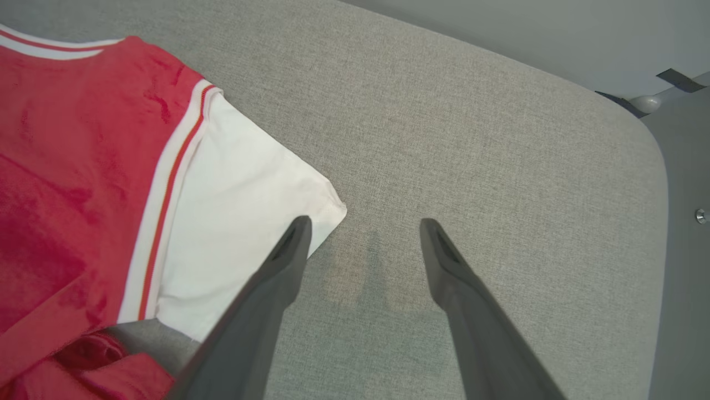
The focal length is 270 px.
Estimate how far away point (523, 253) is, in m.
0.210
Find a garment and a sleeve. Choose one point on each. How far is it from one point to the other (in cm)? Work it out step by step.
Garment: pixel (112, 111), depth ≈ 18.0 cm
Sleeve: pixel (252, 186), depth ≈ 18.6 cm
Difference across the image ≈ 10.8 cm
Depth difference = 18.6 - 18.0 = 0.6 cm
Straight-line distance = sqrt(difference across the image^2 + depth difference^2) = sqrt(10.8^2 + 0.6^2) = 10.8 cm
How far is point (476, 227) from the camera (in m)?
0.207
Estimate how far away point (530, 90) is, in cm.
24.1
